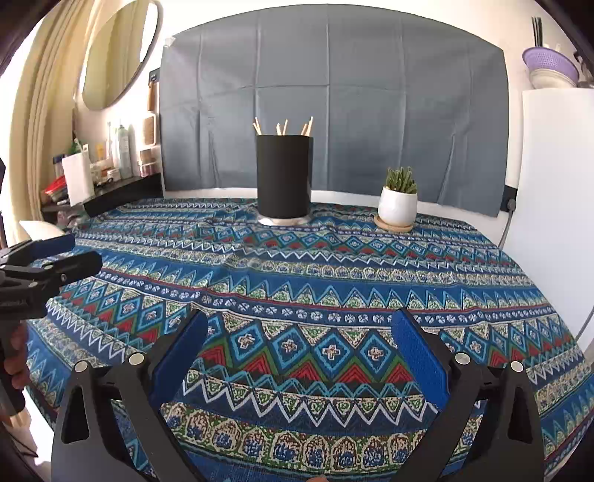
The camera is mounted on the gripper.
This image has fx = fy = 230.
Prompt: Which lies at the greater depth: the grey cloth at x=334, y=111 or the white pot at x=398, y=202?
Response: The grey cloth.

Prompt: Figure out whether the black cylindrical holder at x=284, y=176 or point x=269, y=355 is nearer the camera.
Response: Point x=269, y=355.

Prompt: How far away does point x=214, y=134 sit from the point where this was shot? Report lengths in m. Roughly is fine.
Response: 0.61 m.

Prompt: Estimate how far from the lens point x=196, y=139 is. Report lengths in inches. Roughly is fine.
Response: 25 in.

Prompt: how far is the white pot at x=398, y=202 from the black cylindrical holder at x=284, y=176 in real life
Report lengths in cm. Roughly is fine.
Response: 21 cm.

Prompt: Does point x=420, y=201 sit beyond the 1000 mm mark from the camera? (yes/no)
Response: No.

